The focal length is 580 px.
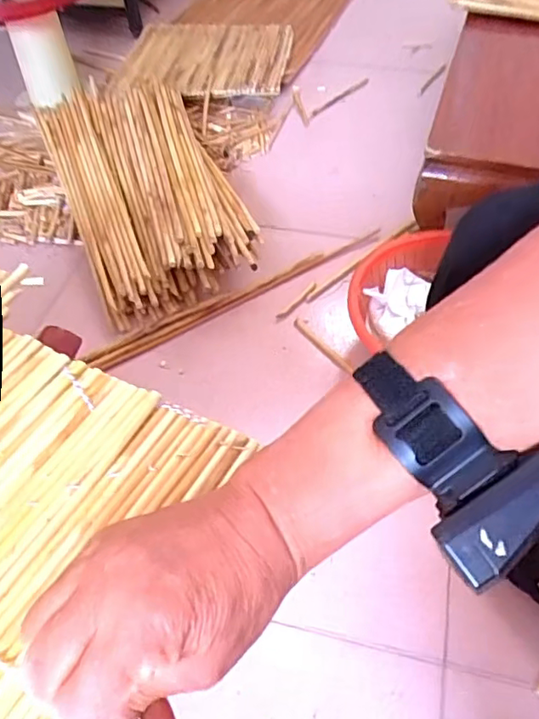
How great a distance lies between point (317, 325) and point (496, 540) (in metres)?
0.604

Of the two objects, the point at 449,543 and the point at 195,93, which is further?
the point at 195,93

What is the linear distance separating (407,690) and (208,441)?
361 mm

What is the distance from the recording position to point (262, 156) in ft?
3.591

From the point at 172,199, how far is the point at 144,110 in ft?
0.938

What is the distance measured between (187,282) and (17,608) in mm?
588

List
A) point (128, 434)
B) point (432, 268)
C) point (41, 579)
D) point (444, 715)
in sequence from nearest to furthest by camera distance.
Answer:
point (41, 579)
point (128, 434)
point (444, 715)
point (432, 268)

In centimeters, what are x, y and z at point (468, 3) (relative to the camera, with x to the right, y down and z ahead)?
(34.6, -62.0, 100.7)

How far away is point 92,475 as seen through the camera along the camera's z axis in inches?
13.06

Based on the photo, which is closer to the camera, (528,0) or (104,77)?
(528,0)

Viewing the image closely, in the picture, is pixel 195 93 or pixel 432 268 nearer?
pixel 432 268

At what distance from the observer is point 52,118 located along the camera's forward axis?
1107 millimetres

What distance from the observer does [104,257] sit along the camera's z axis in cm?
85.6

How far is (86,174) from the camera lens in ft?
3.129

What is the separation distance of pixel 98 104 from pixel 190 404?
2.185ft

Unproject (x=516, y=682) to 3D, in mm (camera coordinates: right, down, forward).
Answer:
(228, 298, 534)

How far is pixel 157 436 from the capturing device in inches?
13.55

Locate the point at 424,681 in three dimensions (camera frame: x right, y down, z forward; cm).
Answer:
(14.4, 30.0, 53.8)

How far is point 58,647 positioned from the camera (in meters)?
0.220

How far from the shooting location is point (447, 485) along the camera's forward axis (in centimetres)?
26.1

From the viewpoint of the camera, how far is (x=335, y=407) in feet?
0.884

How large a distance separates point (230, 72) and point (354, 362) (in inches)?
29.71

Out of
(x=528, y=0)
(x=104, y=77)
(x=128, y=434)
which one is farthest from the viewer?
(x=104, y=77)
